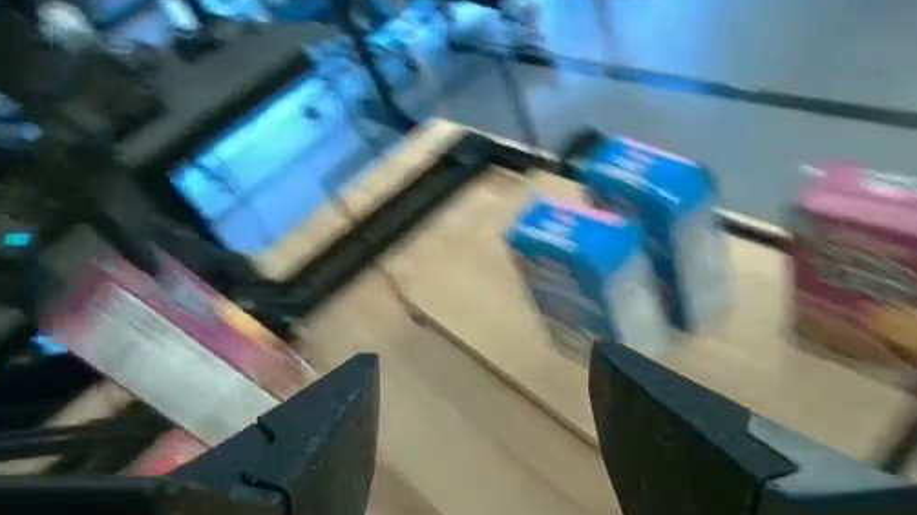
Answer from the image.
so is the blue box at (574, 243) within 50 centimeters of the fingertips in a straight line or what?
[A] No
[B] Yes
B

When the magenta Raisin Bran cereal box at (886, 227) is moved to the blue box at (574, 243), does it go right or left in the photo?
[A] left
[B] right
A

